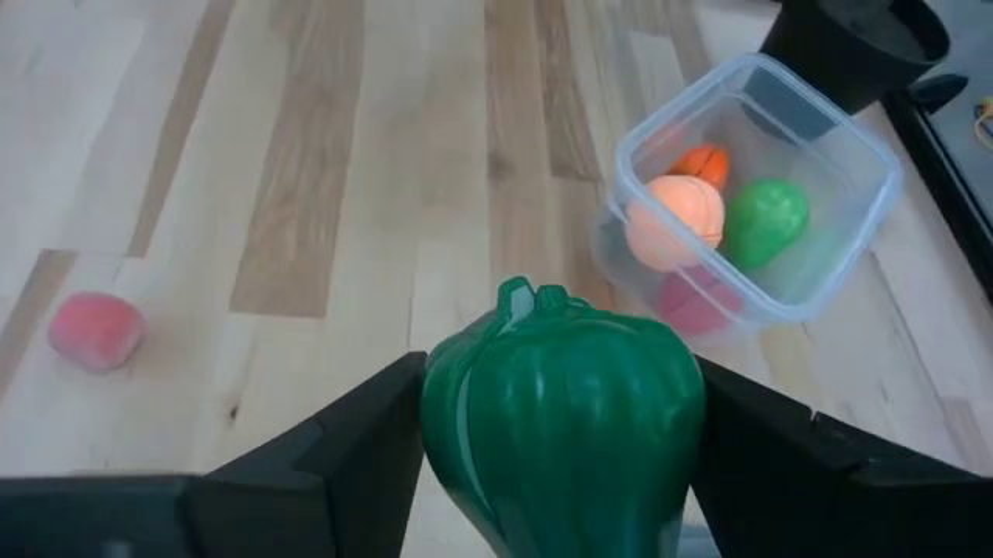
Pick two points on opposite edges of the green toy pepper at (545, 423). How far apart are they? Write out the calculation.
True span ≈ 4.3 cm
Edge pixels: (423, 399), (695, 453)
Apparent span = √((695 - 423)² + (453 - 399)²) = 277 px
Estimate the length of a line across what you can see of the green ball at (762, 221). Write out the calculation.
True span ≈ 4.5 cm
Edge pixels: (738, 193), (784, 248)
Apparent span = √((784 - 738)² + (248 - 193)²) = 72 px
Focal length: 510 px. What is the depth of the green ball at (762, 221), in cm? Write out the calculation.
Depth = focal length × true span / apparent span = 510 × 4.5 / 72 = 31.9 cm
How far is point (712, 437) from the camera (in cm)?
8.6
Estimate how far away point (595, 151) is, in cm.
36.3
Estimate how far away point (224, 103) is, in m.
0.304
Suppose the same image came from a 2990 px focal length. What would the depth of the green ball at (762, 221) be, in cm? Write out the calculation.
Depth = focal length × true span / apparent span = 2990 × 4.5 / 72 = 186.9 cm
